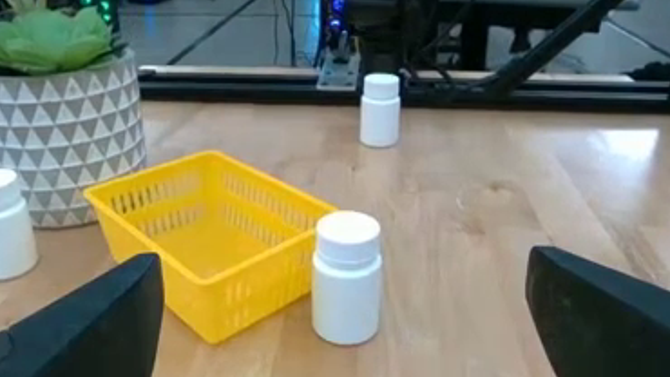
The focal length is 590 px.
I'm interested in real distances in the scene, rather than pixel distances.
Prompt: How far is the point at (451, 124) located from the point at (661, 135)?
Response: 0.225 metres

Prompt: How far is the point at (542, 9) located from the point at (404, 48)?
Response: 0.544 metres

Prompt: How far is the point at (140, 207) located from the point at (491, 294)?
Response: 0.254 metres

Prompt: How far from the camera would you say the point at (491, 294) is?
Response: 0.392 metres

Prompt: Where along the depth axis is the point at (404, 48), counting from the camera?
Response: 0.717 metres

Prompt: Which object lies further away from the lens, the point at (542, 9) or the point at (451, 124)?
Response: The point at (542, 9)

